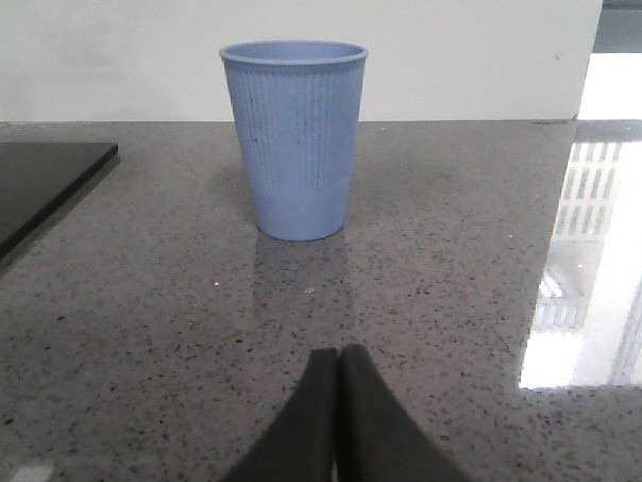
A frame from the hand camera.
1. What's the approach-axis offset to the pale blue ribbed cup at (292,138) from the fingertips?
18.4 cm
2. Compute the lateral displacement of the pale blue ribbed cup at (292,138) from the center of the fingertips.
left by 2.8 cm
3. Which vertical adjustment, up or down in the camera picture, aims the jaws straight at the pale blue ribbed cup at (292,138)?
up
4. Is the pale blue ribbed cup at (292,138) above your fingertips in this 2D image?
yes
